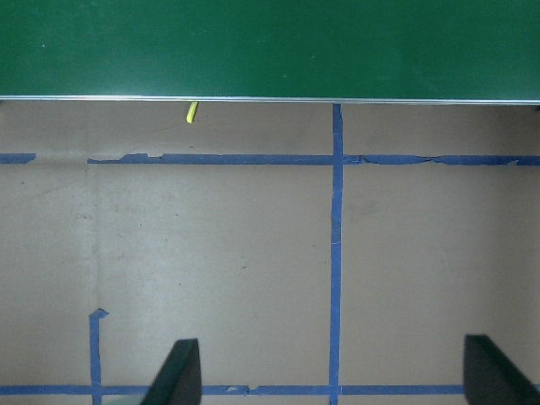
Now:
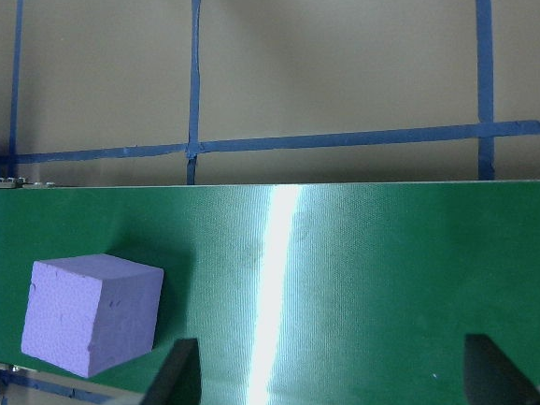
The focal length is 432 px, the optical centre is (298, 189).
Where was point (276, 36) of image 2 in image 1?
out of view
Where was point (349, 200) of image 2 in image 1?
out of view
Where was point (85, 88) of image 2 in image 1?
out of view
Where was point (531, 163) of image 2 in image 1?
out of view
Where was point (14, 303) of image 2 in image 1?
out of view
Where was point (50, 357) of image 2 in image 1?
out of view
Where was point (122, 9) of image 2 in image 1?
out of view
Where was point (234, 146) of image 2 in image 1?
out of view
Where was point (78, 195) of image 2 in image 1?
out of view
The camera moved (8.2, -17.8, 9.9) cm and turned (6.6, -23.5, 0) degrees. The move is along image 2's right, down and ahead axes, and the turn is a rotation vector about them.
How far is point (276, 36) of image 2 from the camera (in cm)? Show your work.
Same point in image 1: out of view, so can't triangulate
Depth ≈ 36.7 cm
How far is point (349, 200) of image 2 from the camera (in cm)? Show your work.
Same point in image 1: out of view, so can't triangulate
Depth ≈ 26.3 cm
